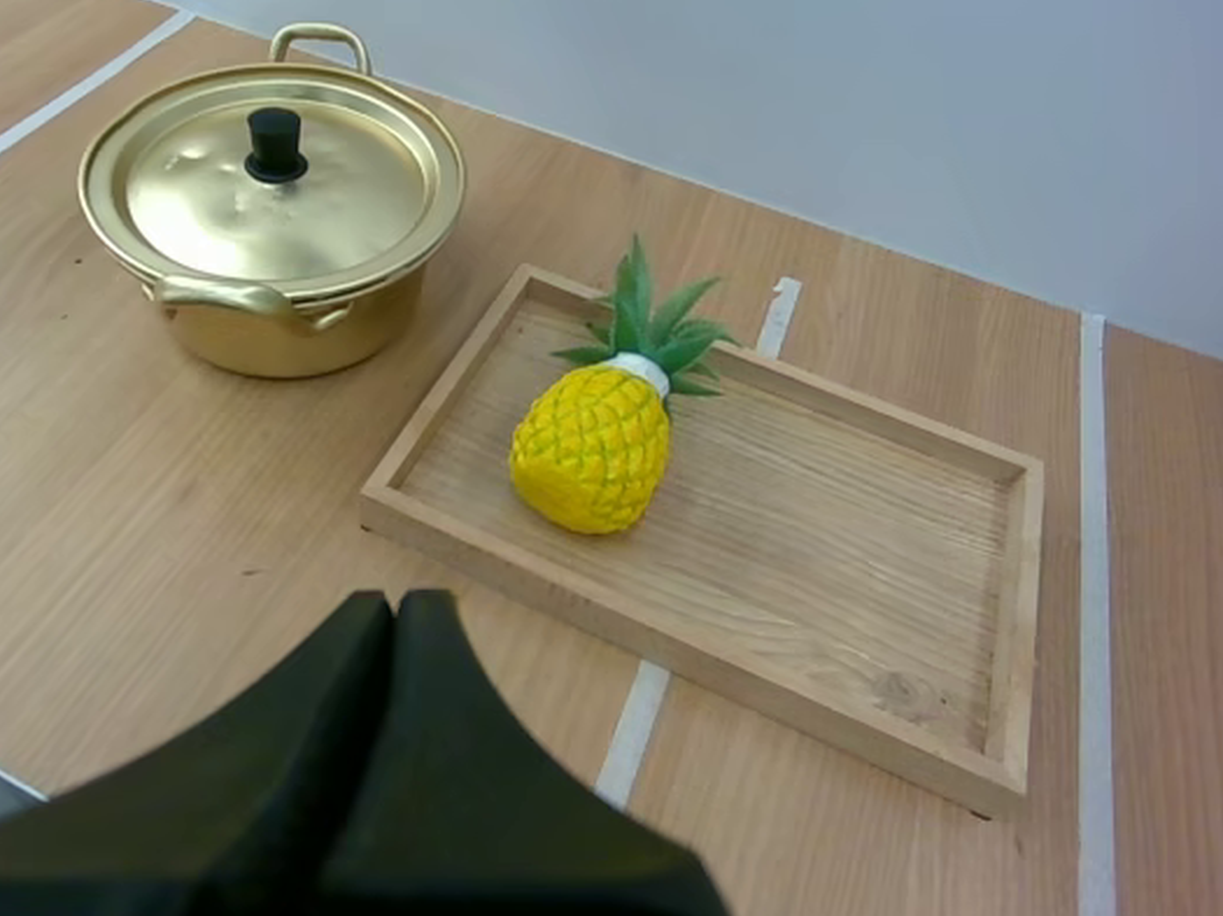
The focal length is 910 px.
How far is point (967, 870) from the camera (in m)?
0.313
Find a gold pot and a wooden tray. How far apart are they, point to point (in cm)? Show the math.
Gold pot: pixel (276, 199), depth ≈ 39.6 cm
Wooden tray: pixel (830, 562), depth ≈ 38.2 cm
Difference in the image plane ≈ 28.4 cm
Depth difference = 39.6 - 38.2 = 1.4 cm
Straight-line distance = √(difference in the image plane² + depth difference²) = √(28.4² + 1.4²) = 28.4 cm
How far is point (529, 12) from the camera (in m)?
0.533
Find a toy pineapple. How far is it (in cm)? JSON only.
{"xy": [592, 439], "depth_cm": 34.1}
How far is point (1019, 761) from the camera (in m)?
0.315
